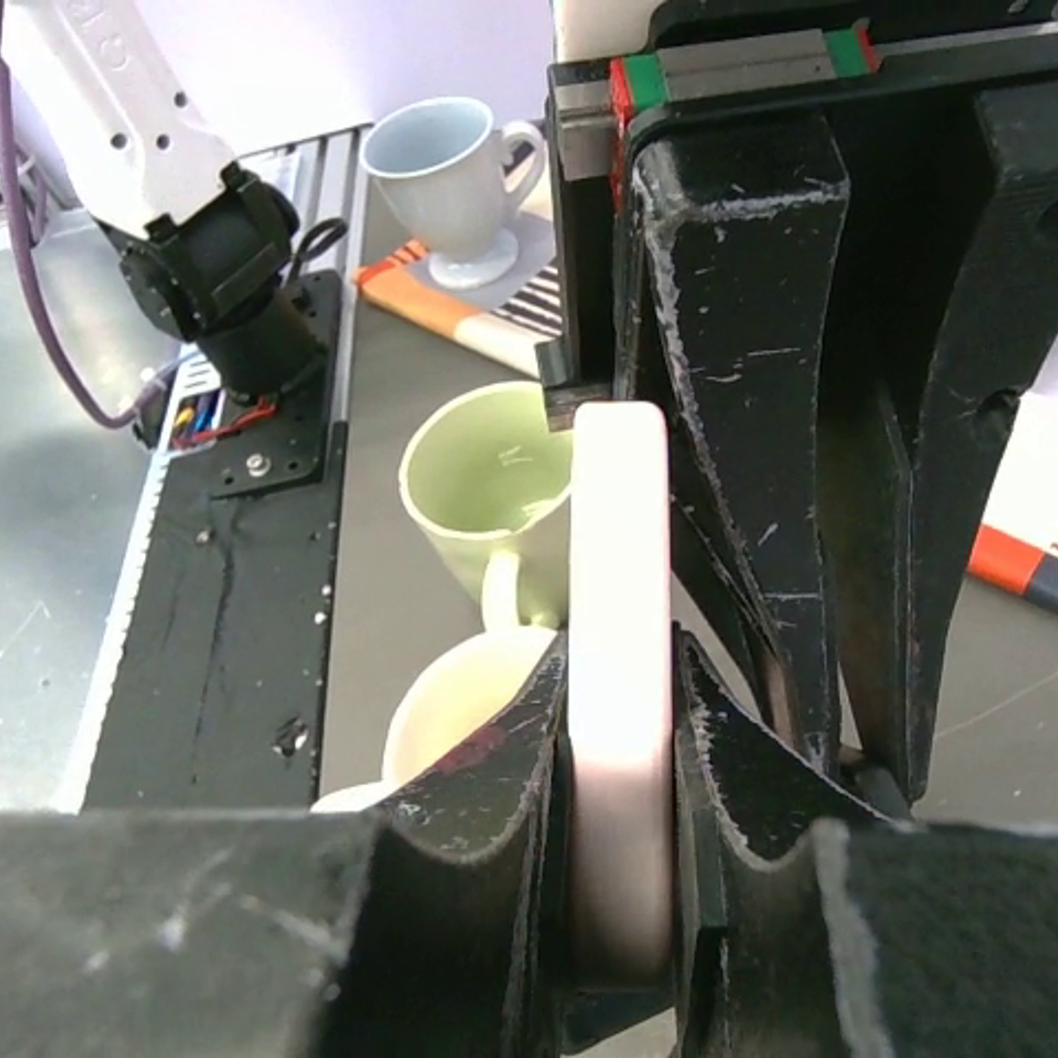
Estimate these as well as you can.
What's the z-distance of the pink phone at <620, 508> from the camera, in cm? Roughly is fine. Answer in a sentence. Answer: Along the camera's viewing axis, the pink phone at <620, 508> is 11 centimeters out.
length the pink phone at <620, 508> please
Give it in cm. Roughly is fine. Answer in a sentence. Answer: Measured end to end, the pink phone at <620, 508> is approximately 7 centimeters.
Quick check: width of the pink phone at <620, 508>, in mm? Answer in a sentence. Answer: In reality, the pink phone at <620, 508> is 12 millimeters wide.
